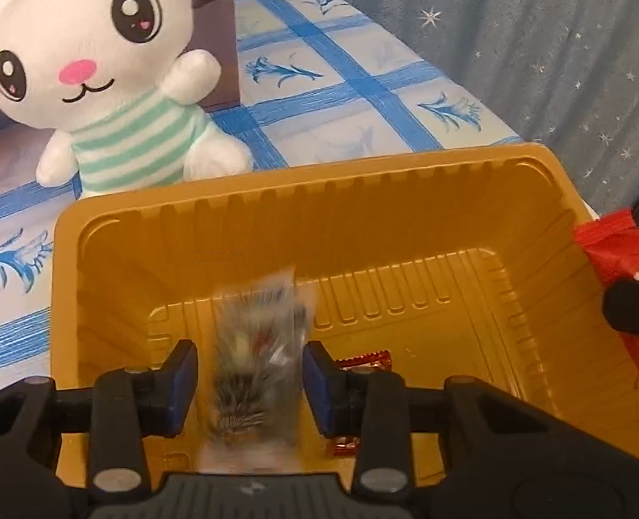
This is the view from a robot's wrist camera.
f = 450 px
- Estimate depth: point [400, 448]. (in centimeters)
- 7 cm.
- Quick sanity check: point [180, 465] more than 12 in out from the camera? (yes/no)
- No.
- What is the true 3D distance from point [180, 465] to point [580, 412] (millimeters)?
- 217 mm.
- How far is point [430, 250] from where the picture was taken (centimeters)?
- 27 cm.
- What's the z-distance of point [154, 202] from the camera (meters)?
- 0.19 m.
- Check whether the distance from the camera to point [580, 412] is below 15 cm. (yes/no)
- No.
